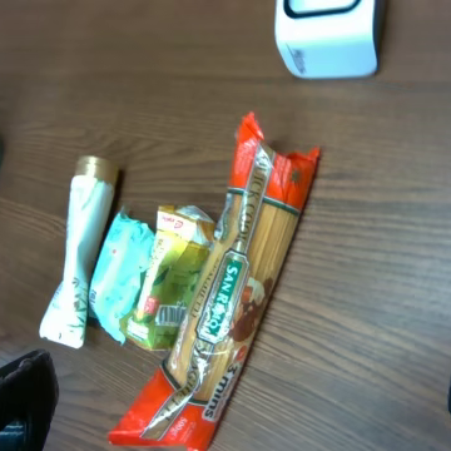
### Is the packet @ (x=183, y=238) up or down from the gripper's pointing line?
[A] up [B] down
[B]

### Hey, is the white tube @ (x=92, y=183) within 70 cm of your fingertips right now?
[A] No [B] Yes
[B]

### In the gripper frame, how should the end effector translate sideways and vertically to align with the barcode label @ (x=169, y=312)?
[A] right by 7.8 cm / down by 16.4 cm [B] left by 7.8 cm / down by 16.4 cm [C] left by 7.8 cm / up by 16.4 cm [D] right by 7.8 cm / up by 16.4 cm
[B]

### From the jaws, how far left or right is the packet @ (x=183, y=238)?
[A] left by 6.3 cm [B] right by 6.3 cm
[A]

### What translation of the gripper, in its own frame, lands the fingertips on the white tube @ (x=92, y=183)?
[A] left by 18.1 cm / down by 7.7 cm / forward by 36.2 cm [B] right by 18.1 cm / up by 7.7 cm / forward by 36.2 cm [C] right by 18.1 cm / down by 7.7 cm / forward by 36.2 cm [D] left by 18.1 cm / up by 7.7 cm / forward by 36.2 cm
[A]

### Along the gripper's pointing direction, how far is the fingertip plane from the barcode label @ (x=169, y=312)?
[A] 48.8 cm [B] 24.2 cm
[B]

